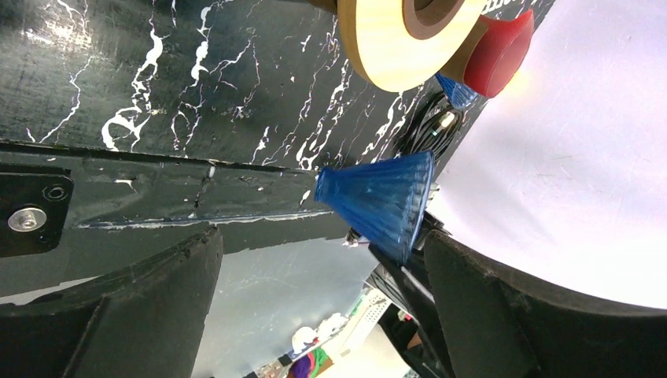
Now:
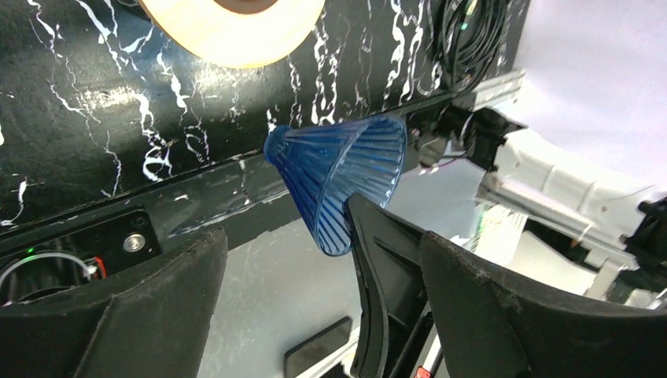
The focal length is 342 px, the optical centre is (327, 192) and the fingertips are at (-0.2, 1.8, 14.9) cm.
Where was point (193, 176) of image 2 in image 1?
[153, 161]
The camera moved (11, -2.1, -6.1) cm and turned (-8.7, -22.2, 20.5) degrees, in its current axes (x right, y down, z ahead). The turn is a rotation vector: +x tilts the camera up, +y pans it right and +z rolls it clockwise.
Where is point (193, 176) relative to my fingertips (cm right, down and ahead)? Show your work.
In image 1: (153, 161)
Lens distortion: small
Without the rotation = (153, 161) rotated by (8.7, 22.2, -20.5) degrees = (286, 150)
Shift in x = 286 - 193 = 93 px
Pixels from centre = 286 - 327 = -41 px
Depth = (focal length × move right - pixels from centre × move ahead) / shift = (342 × 11 - (-41) × (-6.1)) / 93 = (3762 - 250.1) / 93 = 3511.9 / 93 = 37.8 cm
Right of the camera = (x - centre x) × depth / focal length = (193 - 327) × 37.8 / 342 = -14.8 cm
Down from the camera = (y - centre y) × depth / focal length = (176 - 192) × 37.8 / 342 = -1.8 cm
From the fingertips = (right, down, depth) - fingertips = (-14.8, -1.8, 37.8) - (-0.2, 1.8, 14.9) = (-14.6, -3.6, 22.9) cm
Is that point where the fingertips would close? no
